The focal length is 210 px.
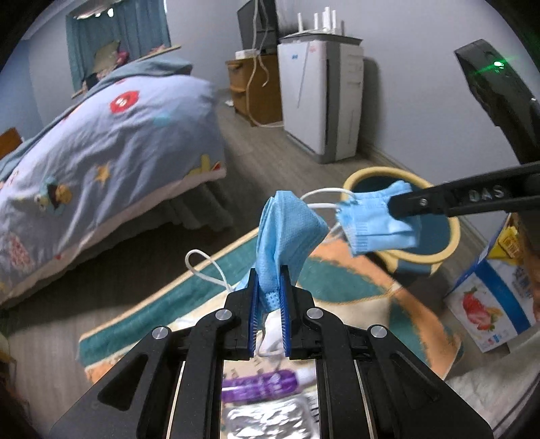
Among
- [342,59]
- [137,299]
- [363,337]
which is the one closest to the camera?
[363,337]

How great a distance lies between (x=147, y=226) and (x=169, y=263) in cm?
17.0

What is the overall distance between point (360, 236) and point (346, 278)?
15.7cm

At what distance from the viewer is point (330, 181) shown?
0.829 m

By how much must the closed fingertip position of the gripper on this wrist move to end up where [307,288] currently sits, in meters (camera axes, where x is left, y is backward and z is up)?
(-0.053, -0.152, -0.057)

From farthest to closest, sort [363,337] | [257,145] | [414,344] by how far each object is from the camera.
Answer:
1. [257,145]
2. [414,344]
3. [363,337]

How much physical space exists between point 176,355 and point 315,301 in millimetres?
239

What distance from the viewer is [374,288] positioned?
10.46 inches

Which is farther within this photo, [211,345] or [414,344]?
[414,344]

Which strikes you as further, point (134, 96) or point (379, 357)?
point (134, 96)

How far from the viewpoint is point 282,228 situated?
4.52 inches

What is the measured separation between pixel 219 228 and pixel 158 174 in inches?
12.14

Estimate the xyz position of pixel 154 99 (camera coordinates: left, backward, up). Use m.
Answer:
(0.237, -0.318, 0.251)

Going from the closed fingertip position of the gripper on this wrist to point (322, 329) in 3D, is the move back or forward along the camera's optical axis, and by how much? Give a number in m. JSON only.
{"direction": "back", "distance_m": 0.065}

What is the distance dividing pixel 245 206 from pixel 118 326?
0.590 m

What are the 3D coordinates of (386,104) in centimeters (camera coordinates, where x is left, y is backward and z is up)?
(-50.5, -69.1, 51.4)

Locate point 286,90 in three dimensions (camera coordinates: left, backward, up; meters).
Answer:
(-0.081, -0.893, 0.671)

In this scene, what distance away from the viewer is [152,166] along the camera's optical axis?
1.138ft

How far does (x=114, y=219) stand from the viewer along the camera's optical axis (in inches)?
14.84

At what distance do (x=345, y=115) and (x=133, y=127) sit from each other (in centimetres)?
80.8

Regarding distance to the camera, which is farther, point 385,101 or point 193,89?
point 385,101

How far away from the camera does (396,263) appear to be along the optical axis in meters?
0.263

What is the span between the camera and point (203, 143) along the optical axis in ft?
1.190

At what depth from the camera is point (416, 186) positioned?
39.2 cm

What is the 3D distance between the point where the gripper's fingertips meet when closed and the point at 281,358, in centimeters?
15.9

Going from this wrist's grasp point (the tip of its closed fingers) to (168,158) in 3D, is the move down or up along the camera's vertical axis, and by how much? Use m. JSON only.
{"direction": "up", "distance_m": 0.157}

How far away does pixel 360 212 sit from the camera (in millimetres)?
159
